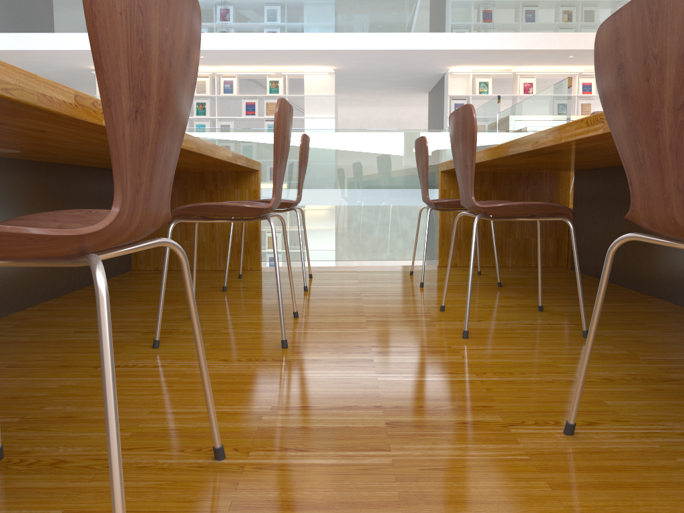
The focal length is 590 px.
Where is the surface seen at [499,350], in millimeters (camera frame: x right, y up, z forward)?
(432, -257, 1625)

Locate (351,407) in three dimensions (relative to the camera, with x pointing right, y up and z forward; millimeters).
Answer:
(18, -303, 1193)

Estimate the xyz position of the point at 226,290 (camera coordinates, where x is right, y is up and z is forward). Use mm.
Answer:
(-515, -151, 2647)

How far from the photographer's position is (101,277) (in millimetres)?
576

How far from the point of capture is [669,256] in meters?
2.34

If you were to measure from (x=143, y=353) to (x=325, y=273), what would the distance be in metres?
1.68

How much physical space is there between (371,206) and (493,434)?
2504 mm

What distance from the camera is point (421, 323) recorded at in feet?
6.43

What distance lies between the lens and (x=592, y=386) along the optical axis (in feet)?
4.33

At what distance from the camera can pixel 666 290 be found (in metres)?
2.36

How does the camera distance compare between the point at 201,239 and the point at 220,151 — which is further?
the point at 201,239

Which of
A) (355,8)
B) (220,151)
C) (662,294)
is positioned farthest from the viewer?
(355,8)

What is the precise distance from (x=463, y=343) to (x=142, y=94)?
1285mm

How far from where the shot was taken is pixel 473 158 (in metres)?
1.77

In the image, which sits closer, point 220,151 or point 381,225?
point 220,151

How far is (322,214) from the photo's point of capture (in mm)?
3466

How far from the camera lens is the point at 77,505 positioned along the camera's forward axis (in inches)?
32.1

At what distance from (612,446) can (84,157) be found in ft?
6.27

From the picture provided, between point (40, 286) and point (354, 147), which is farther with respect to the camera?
point (354, 147)

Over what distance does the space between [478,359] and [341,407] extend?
0.50 metres

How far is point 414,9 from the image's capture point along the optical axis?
792 cm

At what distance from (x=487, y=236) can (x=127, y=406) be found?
265 cm

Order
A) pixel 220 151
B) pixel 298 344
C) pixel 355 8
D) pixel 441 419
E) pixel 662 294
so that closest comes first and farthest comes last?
pixel 441 419 < pixel 298 344 < pixel 220 151 < pixel 662 294 < pixel 355 8
